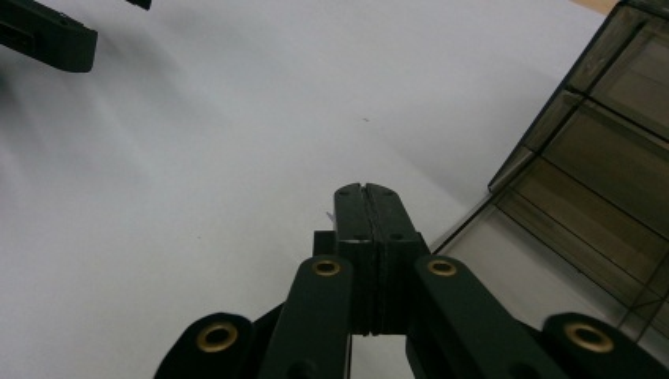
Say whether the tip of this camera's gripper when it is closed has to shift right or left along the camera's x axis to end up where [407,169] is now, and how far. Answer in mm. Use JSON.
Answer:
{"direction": "right", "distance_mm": 34}

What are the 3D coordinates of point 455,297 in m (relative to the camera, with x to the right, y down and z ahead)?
(0.021, 0.019, 0.060)

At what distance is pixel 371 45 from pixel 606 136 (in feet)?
0.610

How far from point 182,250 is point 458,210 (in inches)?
5.60

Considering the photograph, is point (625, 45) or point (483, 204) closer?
point (625, 45)

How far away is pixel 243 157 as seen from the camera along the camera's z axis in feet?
0.657

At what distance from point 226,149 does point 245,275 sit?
81 millimetres

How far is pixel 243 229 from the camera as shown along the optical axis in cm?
17.3

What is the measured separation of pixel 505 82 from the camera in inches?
9.84

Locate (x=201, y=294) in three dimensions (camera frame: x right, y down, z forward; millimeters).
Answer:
(-59, 47, 153)

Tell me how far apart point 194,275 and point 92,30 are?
12.1cm

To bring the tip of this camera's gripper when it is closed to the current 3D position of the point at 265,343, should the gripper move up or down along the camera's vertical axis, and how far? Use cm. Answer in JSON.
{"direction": "down", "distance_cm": 2.0}

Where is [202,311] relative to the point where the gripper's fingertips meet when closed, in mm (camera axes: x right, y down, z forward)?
(-66, 47, 37)

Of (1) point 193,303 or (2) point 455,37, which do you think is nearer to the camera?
(1) point 193,303

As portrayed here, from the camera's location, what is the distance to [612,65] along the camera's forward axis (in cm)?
11.9

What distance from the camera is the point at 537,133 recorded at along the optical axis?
15.0 cm

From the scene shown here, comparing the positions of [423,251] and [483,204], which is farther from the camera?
[483,204]

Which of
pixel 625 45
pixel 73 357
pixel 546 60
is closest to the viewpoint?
pixel 625 45

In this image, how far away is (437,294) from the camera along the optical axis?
2.41 inches

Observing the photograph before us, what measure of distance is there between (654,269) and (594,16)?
27.7 cm

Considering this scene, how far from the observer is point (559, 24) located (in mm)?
303

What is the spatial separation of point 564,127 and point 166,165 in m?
0.199

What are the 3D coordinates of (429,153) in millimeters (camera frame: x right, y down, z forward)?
(58, -21, 207)

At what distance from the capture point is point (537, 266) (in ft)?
0.548

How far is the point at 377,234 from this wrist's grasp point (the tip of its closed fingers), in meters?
0.031

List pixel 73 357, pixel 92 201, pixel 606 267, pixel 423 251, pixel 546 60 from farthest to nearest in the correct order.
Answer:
pixel 546 60
pixel 92 201
pixel 606 267
pixel 73 357
pixel 423 251

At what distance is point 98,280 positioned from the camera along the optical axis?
0.508 ft
